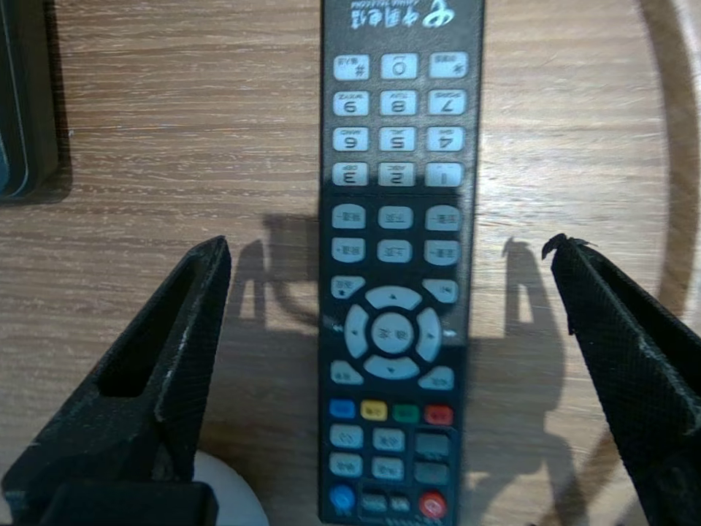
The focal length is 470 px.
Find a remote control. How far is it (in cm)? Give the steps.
Position in the image: (401, 139)
Opposite edges: (320, 260), (470, 263)
Apparent span = sqrt((470 - 320)^2 + (263 - 260)^2) = 150 px
True span: about 4.7 cm
Depth = focal length * true span / apparent span = 470 * 4.7 / 150 = 14.7 cm
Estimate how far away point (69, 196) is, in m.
0.18
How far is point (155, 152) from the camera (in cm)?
17.7
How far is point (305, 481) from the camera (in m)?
0.18
